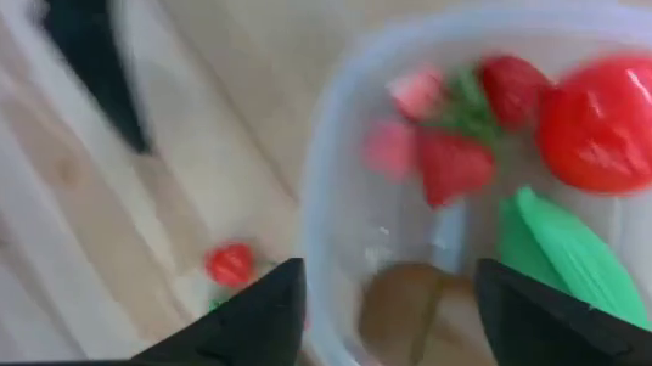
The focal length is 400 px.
In standard image coordinates, is the x value of the red tomato at pixel (620, 116) greater than half the image width?
Yes.
Would a coin placed midway between the red tomato at pixel (620, 116) and the small strawberry at pixel (417, 88) be on the left of the small strawberry at pixel (417, 88) in the photo?
No.
